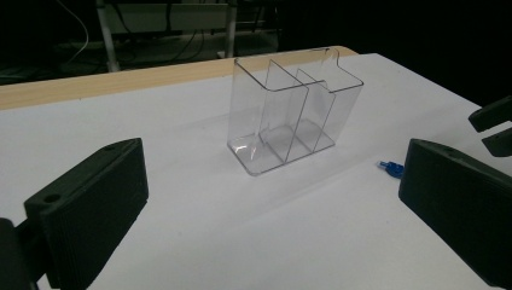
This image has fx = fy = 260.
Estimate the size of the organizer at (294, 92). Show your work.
True size ~ 13.3 cm
Opposite edges: (229, 118), (352, 104)
Apparent size = sqrt((352 - 229)**2 + (118 - 104)**2) = 124 px
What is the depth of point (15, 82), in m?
1.35
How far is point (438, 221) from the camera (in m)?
0.08
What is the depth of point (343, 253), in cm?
21.9
